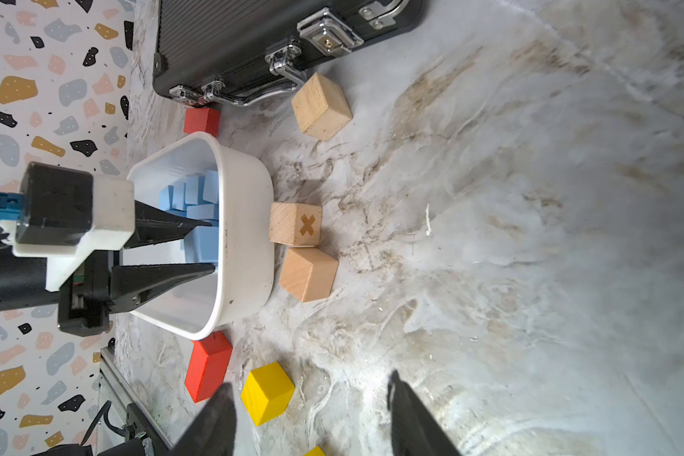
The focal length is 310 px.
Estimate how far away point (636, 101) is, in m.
0.131
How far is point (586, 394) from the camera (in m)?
0.138
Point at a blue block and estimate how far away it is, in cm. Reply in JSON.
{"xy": [208, 211], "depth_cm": 31.2}
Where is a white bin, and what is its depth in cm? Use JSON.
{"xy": [224, 297], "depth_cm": 23.3}
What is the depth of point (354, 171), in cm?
22.9
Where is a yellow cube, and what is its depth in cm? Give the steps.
Pixel: (269, 388)
Edge pixels: (254, 369), (280, 414)
Apparent size = sqrt((280 - 254)^2 + (414 - 369)^2) = 52 px
Real size ≈ 4.1 cm
Depth = focal length * real size / apparent size = 310 * 4.1 / 52 = 24.4 cm
